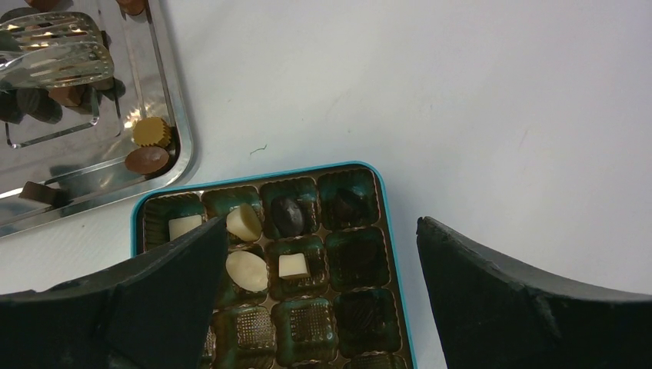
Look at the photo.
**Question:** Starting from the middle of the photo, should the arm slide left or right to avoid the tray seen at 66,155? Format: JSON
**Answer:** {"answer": "right"}

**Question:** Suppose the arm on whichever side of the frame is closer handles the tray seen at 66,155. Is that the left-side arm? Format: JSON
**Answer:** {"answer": "yes"}

